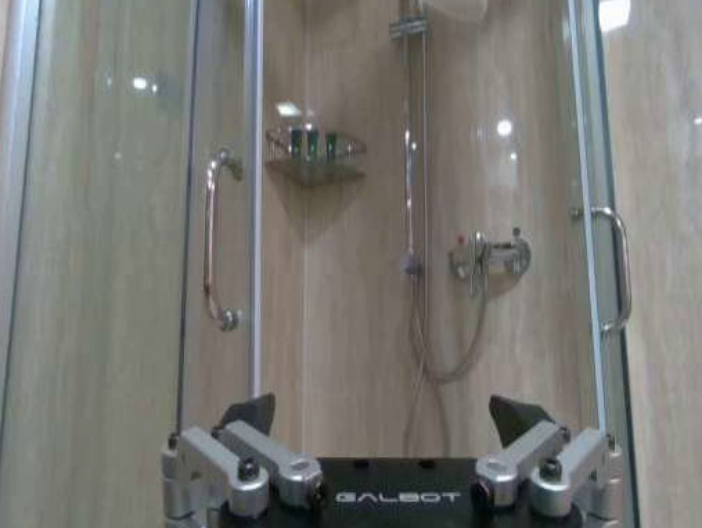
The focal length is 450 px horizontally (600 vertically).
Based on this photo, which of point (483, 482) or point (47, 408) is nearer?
point (483, 482)

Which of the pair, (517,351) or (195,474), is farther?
(517,351)

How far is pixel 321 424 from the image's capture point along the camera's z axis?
50.59 inches

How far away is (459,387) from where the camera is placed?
1119mm

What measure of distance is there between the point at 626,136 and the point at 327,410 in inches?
35.93

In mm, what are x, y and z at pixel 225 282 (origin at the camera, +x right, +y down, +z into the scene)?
(-136, 14, 500)

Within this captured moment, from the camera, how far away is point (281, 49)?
1.369m

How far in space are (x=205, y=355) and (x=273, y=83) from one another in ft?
3.100

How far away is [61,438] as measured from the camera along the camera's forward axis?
0.565 m

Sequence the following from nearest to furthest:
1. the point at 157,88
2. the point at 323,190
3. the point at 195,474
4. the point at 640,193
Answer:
the point at 195,474 → the point at 157,88 → the point at 640,193 → the point at 323,190

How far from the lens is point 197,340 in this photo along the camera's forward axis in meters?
0.494

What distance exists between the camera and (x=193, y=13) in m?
0.554

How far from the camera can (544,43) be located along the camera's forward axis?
1111 millimetres

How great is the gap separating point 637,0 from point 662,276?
498 mm

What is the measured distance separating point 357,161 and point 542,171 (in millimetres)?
511

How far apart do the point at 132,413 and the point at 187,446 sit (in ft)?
1.409

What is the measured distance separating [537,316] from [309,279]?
653mm

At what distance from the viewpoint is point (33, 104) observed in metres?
0.700

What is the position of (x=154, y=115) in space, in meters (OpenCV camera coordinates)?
(-0.245, -0.140, 0.575)

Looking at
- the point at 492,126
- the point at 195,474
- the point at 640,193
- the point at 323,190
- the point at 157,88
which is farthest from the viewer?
the point at 323,190

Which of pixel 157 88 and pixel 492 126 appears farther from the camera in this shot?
pixel 492 126

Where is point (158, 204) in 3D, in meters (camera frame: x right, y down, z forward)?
(-0.227, -0.054, 0.545)

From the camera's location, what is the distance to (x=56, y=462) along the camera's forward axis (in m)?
0.564
